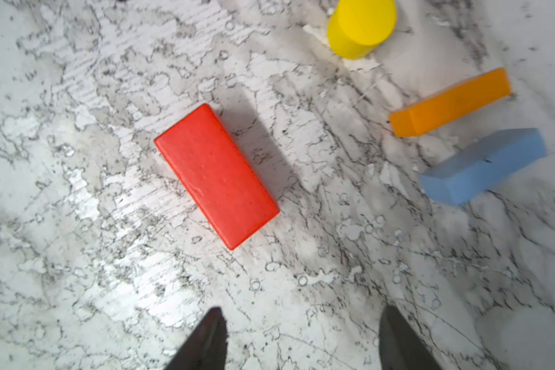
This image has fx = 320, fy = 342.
Q1. If this picture were rotated 90 degrees counterclockwise, which of the orange block at 424,115 or the yellow cylinder at 361,22 would be further left?
A1. the yellow cylinder

Q2. To set a sponge in the opposite half of the image from the yellow cylinder at 361,22, should the robot put it in the left or right half?
A2. left

